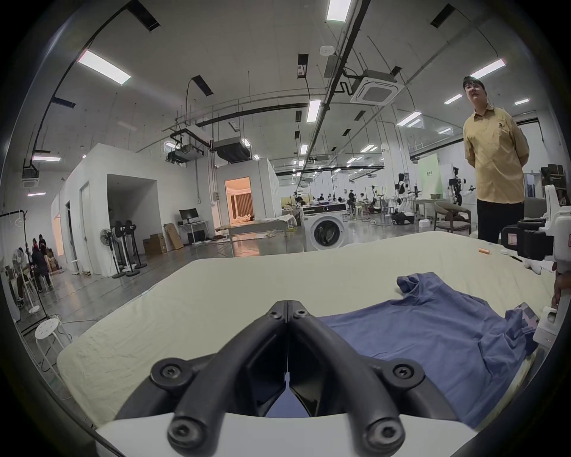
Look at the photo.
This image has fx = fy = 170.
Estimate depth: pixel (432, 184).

Approx. 384 centimetres

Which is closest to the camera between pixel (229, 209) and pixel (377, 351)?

Pixel (377, 351)

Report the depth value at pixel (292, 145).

Approx. 877 centimetres

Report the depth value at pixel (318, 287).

Approx. 59 centimetres

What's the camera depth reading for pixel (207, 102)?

Approx. 455 centimetres

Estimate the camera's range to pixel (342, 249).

Approx. 101 centimetres

